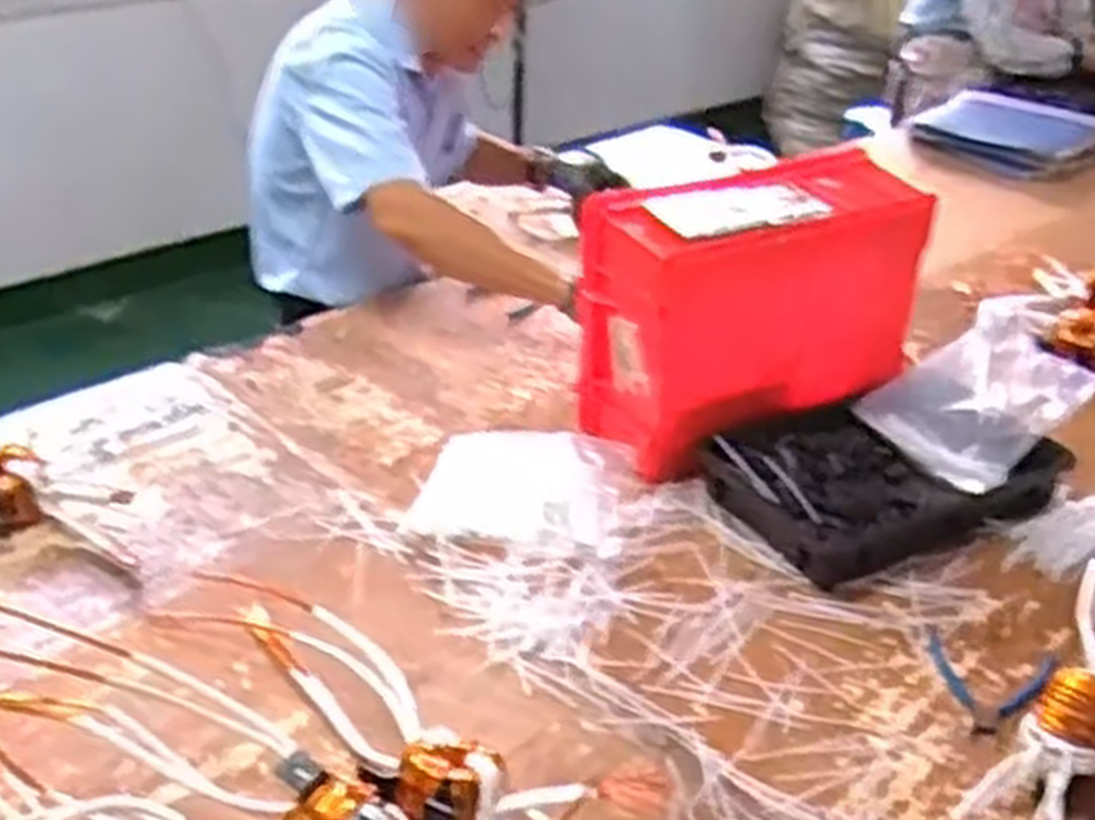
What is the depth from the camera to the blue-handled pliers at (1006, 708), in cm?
115.3
